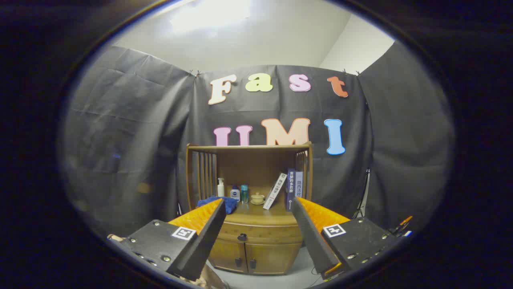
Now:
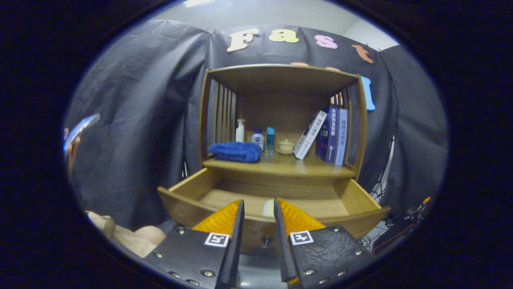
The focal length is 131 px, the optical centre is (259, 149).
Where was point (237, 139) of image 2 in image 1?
[218, 193]
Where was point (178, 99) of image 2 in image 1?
[169, 154]
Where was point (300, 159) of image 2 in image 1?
[267, 209]
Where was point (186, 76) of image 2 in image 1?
[174, 131]
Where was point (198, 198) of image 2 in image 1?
hidden
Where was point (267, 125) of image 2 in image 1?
[242, 181]
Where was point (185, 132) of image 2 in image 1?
[177, 181]
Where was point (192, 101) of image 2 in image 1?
[181, 156]
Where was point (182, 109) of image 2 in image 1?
[174, 161]
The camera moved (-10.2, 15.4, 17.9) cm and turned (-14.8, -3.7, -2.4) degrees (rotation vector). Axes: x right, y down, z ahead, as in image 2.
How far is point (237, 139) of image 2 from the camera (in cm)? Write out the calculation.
In image 1: (218, 193)
Lens distortion: too large to triangulate
Estimated depth ≈ 65.9 cm
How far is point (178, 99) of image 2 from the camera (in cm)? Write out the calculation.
In image 1: (169, 154)
Lens distortion: too large to triangulate
Estimated depth ≈ 63.5 cm
